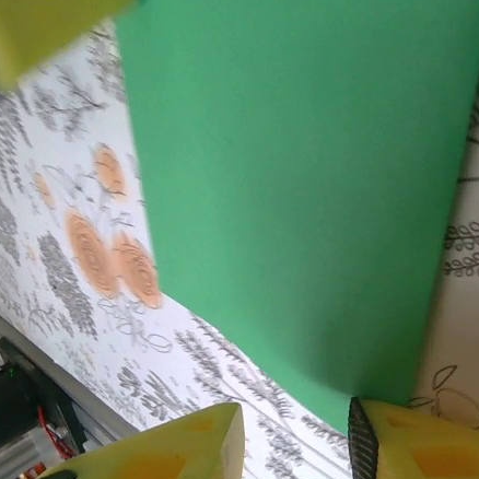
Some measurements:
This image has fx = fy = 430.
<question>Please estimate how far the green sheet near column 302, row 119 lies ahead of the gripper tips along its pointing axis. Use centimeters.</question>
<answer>1.4</answer>
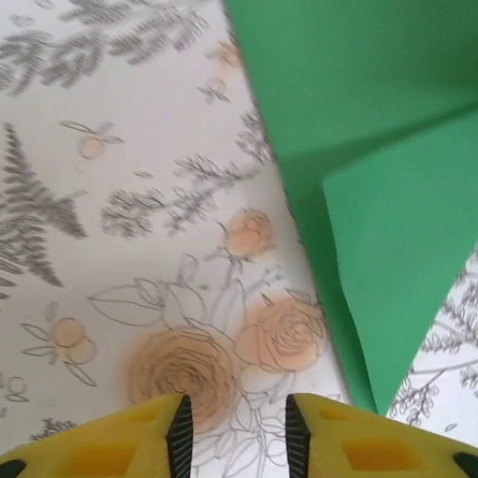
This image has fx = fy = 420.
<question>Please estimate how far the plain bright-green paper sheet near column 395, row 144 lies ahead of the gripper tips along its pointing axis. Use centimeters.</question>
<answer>9.0</answer>
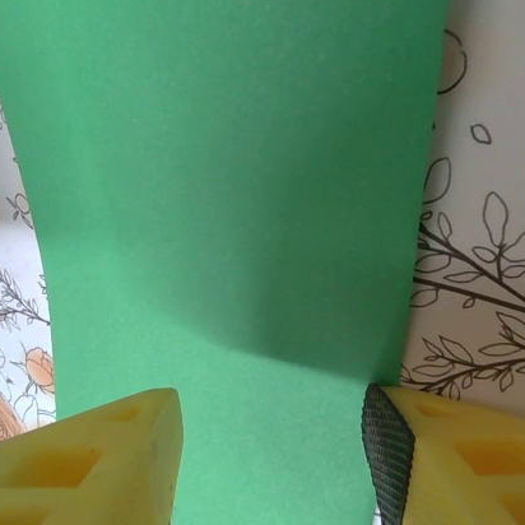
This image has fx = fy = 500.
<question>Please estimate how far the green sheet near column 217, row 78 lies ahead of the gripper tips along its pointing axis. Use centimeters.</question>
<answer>1.8</answer>
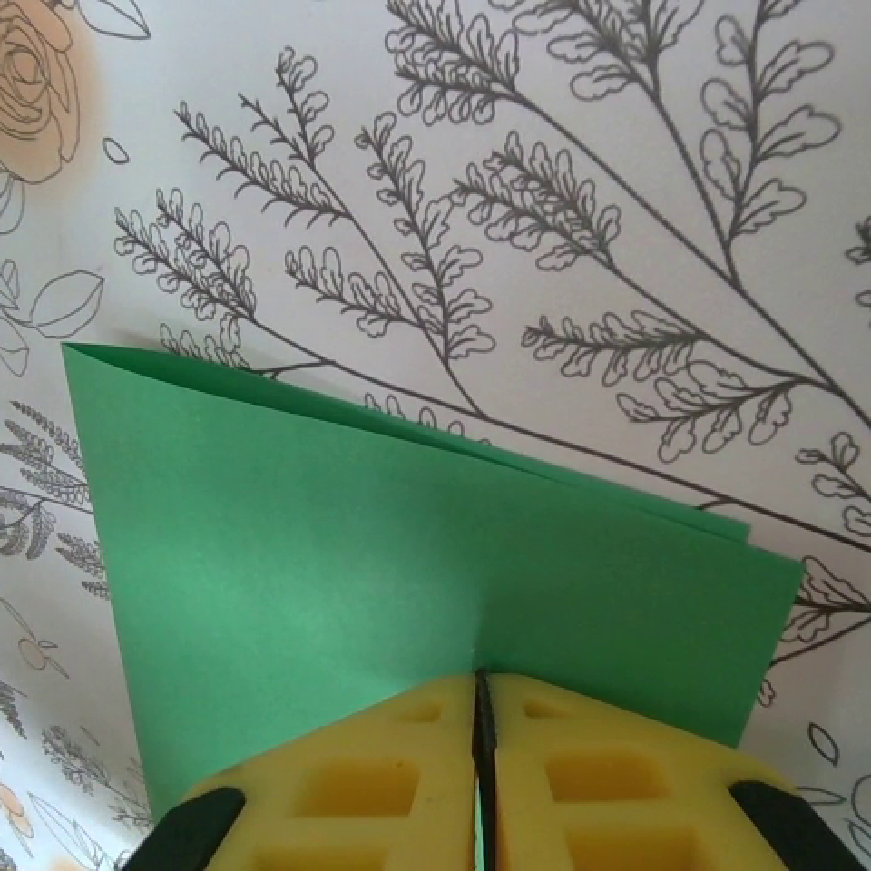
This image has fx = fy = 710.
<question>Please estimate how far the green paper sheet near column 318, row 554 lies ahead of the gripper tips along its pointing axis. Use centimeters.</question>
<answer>1.0</answer>
